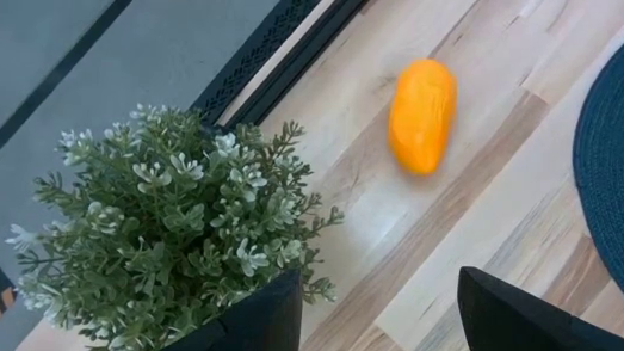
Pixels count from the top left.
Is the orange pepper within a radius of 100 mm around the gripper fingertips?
no
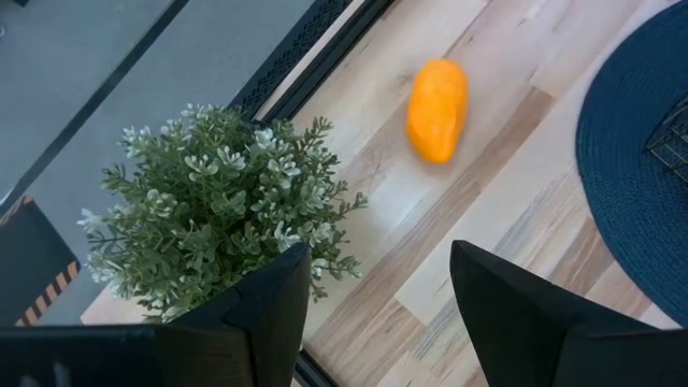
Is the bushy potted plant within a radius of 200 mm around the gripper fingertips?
yes
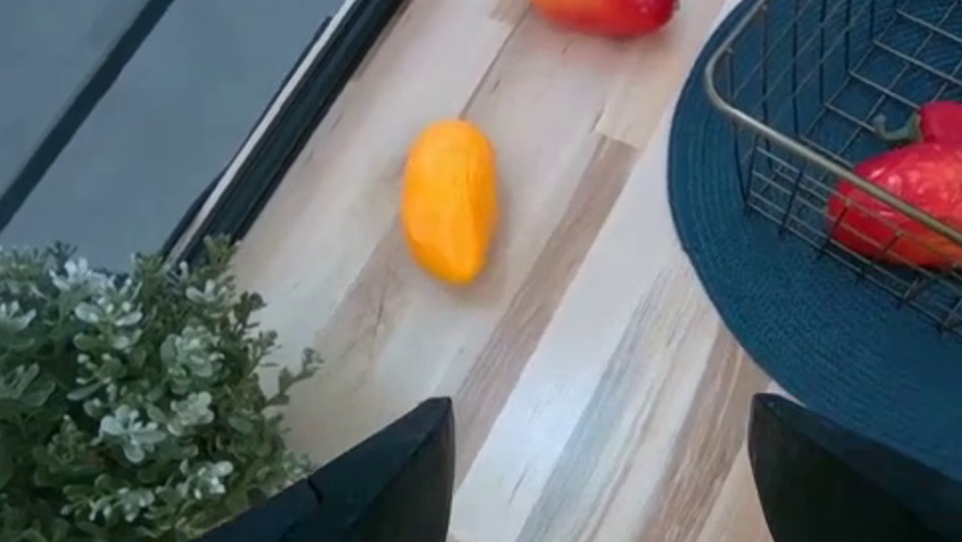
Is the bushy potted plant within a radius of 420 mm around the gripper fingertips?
yes
